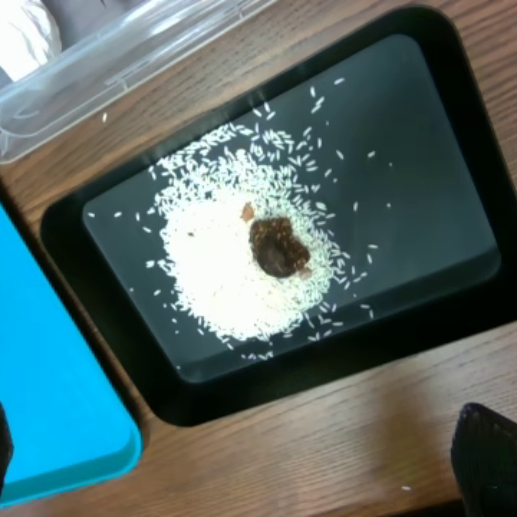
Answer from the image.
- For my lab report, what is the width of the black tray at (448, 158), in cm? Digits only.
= 20
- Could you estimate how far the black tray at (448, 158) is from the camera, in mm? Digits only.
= 281
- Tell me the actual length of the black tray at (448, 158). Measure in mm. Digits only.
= 285
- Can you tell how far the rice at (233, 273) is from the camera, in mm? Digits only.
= 332
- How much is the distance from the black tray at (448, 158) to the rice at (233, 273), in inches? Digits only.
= 6
